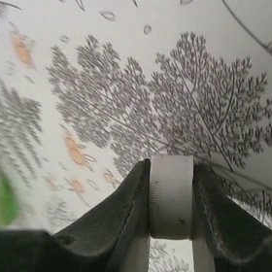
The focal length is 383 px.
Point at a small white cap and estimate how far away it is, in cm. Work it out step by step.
Pixel: (172, 193)
Edges: (170, 155), (170, 239)
Size in the image = 239 - 155 = 84 px
Physical size: about 2.9 cm
Distance from the camera = focal length * physical size / size in the image = 383 * 2.9 / 84 = 13.2 cm
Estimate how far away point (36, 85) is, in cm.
20.0
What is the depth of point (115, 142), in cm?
17.7
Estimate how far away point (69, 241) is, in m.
0.073
